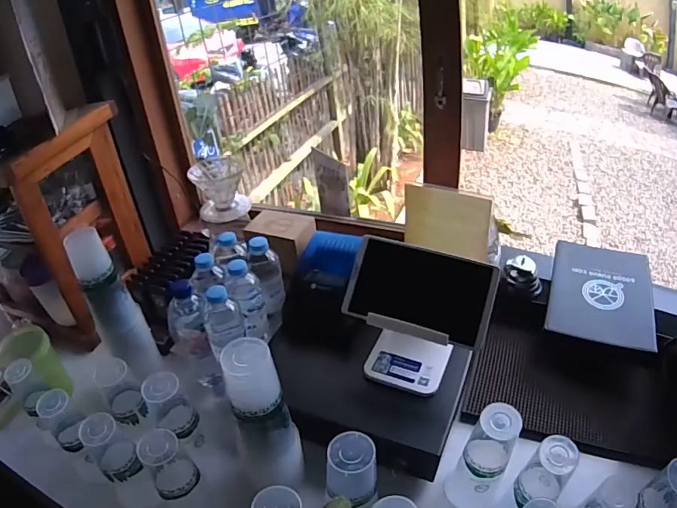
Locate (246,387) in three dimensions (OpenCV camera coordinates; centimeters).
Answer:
(-10.4, 15.2, 50.7)

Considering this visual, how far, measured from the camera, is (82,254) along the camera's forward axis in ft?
2.14

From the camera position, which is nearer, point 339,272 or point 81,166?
point 339,272

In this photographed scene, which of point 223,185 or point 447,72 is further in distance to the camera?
point 223,185

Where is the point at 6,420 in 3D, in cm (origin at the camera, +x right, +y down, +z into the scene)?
(-66.4, 32.4, 71.7)

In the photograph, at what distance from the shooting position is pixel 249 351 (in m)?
0.51

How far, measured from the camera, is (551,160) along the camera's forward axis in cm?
426.4

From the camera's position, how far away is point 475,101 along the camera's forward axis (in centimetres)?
409.2

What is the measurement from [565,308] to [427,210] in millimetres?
339

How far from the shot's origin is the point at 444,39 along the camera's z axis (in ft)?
2.48

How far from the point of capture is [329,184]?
1128 millimetres

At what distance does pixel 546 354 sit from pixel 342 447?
0.52m

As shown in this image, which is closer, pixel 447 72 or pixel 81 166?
pixel 447 72

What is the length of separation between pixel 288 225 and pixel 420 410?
43.2 centimetres

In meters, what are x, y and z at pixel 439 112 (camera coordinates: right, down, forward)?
(0.198, -0.272, 0.850)

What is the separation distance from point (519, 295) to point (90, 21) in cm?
105.6

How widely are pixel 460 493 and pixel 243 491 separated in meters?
0.33

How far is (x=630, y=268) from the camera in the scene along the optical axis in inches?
36.26

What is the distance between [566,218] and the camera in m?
3.36

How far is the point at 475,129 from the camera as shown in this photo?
430.4 centimetres

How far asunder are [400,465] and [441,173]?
0.56 m
